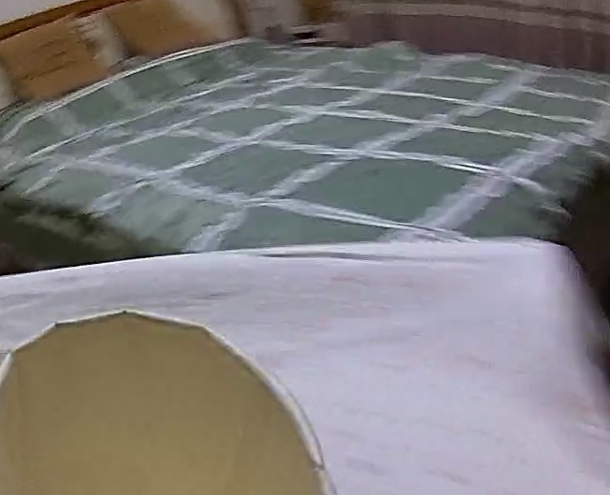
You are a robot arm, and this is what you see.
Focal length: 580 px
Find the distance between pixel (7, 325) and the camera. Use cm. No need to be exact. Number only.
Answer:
39
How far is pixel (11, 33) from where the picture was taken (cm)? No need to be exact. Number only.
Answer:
214
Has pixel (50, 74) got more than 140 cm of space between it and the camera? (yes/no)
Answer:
Yes
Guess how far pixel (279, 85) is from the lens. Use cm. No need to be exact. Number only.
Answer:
195
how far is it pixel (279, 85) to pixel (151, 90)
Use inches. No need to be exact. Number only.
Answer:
21
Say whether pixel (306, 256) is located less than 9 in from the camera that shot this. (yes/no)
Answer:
No
